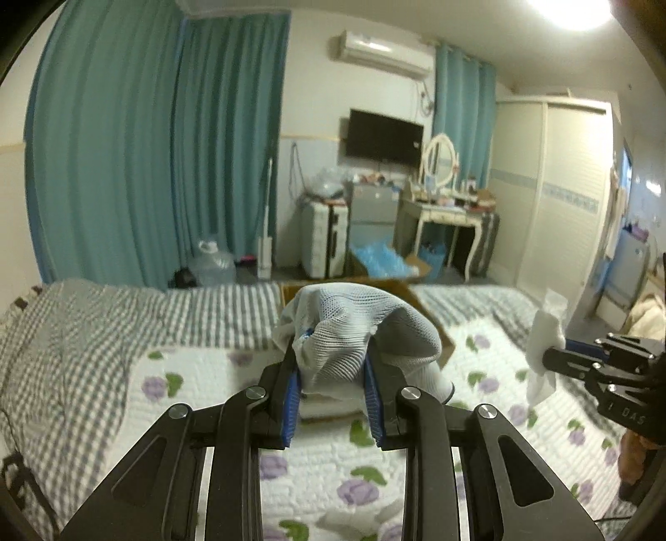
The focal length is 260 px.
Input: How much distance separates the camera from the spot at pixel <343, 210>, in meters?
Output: About 1.81 meters.
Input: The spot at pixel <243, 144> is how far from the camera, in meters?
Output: About 1.85 meters.
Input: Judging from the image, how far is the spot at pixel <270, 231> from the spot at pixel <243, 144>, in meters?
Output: About 0.81 meters.
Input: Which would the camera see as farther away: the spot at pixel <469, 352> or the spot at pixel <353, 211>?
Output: The spot at pixel <353, 211>.
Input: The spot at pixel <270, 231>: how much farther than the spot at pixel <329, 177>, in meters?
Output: About 0.29 meters.
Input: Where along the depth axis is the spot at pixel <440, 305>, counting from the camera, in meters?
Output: About 0.59 meters.
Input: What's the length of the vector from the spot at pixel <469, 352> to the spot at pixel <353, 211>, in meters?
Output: About 1.57 meters.
